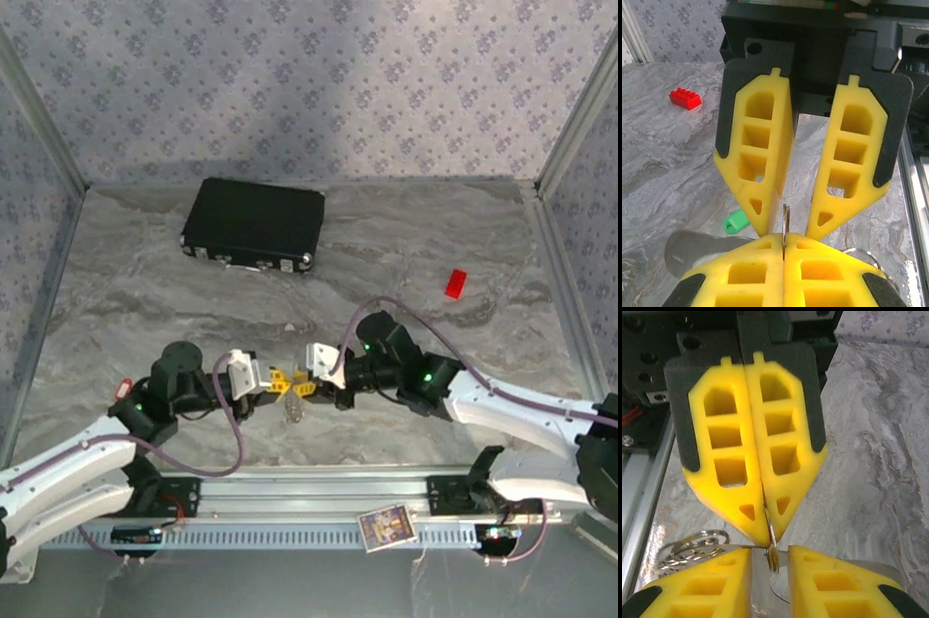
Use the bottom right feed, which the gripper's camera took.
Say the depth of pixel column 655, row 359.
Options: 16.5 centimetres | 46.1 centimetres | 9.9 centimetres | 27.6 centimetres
9.9 centimetres
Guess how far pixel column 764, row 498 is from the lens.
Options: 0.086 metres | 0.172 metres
0.086 metres
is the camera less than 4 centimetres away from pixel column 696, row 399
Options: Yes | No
No
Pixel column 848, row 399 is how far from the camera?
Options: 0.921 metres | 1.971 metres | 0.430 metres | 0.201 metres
0.430 metres
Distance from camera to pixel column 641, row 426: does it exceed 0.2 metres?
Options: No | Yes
Yes
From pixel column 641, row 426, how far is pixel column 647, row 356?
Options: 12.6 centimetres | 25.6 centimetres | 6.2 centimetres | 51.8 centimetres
25.6 centimetres
